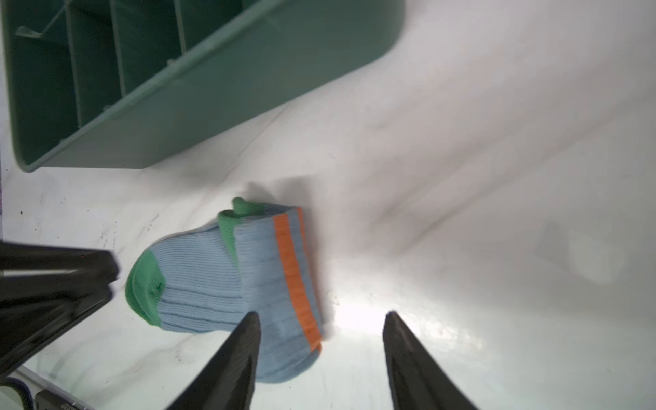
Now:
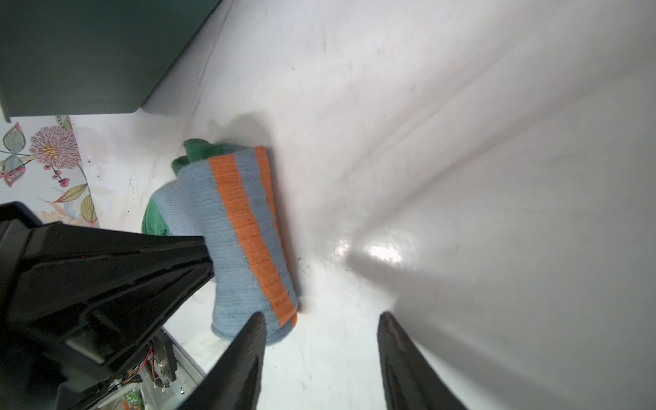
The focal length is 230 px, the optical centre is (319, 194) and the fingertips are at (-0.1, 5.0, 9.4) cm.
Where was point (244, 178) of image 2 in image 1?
[292, 231]
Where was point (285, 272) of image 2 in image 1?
[314, 304]
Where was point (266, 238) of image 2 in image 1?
[304, 277]
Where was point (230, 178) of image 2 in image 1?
[285, 231]
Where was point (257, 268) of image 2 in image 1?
[296, 301]
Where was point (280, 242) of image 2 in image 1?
[311, 280]
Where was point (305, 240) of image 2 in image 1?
[335, 275]
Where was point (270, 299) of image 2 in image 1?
[303, 326]
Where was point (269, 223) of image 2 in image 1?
[305, 265]
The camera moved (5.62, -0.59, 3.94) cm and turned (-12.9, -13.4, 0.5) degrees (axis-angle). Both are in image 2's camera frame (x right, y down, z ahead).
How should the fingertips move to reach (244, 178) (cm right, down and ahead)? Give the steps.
Match in image 1: (292, 231)
Lens distortion: small
Corrected for the turn = (292, 231) rotated by (12.9, 13.4, -0.5) degrees = (346, 179)
Disparity in x = 346 - 244 = 102 px
Pixels from centre = 346 - 319 = 27 px
Depth = (focal length * move right - pixels from centre * move ahead) / disparity = (230 * 5.62 - 27 * 3.94) / 102 = (1292.6 - 106.38) / 102 = 1186.22 / 102 = 11.6 cm
Right of the camera = (x - centre x) * depth / focal length = (244 - 319) * 11.6 / 230 = -3.8 cm
Down from the camera = (y - centre y) * depth / focal length = (178 - 194) * 11.6 / 230 = -0.8 cm
From the fingertips = (right, down, depth) - fingertips = (-3.8, -0.8, 11.6) - (-0.1, 5.0, 9.4) = (-3.7, -5.8, 2.2) cm
Is that point where the fingertips would close? no
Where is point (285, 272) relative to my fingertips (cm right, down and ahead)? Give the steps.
Match in image 1: (314, 304)
Lens distortion: small
Corrected for the turn = (314, 304) rotated by (12.9, 13.4, -0.5) degrees = (368, 247)
Disparity in x = 368 - 285 = 83 px
Pixels from centre = 368 - 319 = 49 px
Depth = (focal length * move right - pixels from centre * move ahead) / disparity = (230 * 5.62 - 49 * 3.94) / 83 = (1292.6 - 193.06) / 83 = 1099.54 / 83 = 13.2 cm
Right of the camera ≈ -2.0 cm
Down from the camera ≈ 4.2 cm
From the fingertips = (right, down, depth) - fingertips = (-2.0, 4.2, 13.2) - (-0.1, 5.0, 9.4) = (-1.9, -0.8, 3.8) cm
Is that point where the fingertips would close? no
